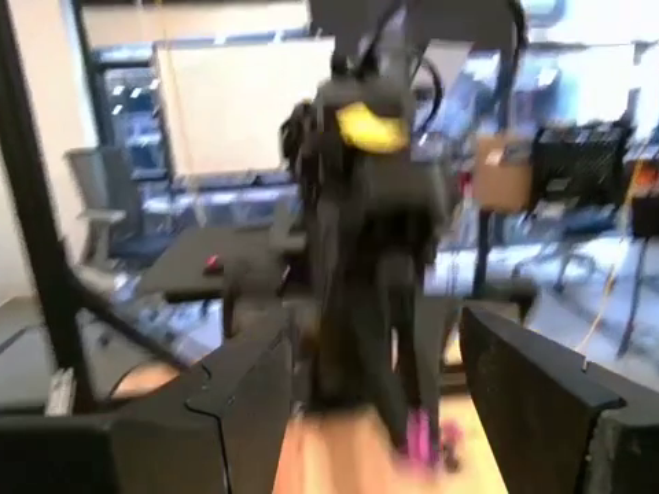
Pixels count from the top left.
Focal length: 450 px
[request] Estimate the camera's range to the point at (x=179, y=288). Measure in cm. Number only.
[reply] 104.7
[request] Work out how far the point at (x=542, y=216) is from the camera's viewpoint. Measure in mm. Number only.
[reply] 2204
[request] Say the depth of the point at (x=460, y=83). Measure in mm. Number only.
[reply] 3381
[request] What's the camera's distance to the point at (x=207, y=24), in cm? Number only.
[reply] 316.4
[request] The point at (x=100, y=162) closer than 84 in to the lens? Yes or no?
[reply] No.
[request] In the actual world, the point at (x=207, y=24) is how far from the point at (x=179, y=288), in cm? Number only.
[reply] 275.4
